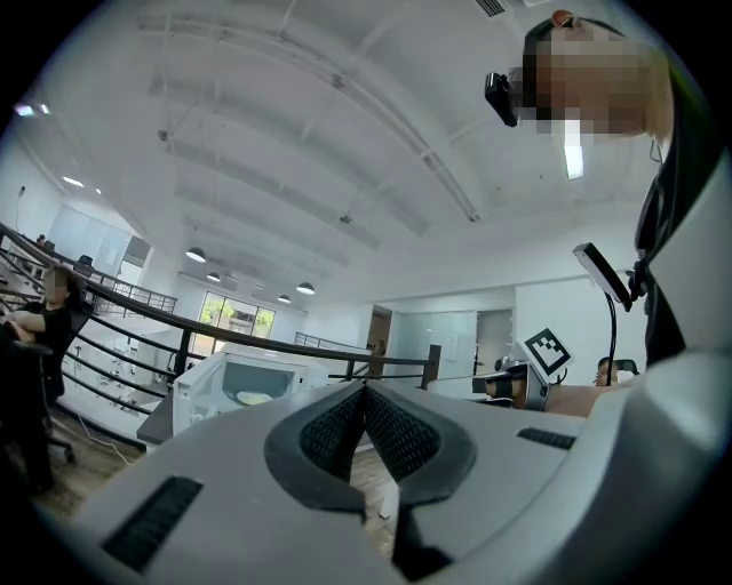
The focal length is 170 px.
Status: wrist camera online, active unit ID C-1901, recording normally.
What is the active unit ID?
C-1901
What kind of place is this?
An open, office-like indoor space
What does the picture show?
A fisheye view past a gripper's dark jaws shows a bright, high-ceilinged room with black railings, a microwave-like white box, a seated person and someone wearing a head-mounted device.
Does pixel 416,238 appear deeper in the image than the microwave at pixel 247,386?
Yes.
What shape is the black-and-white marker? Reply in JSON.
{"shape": "square"}
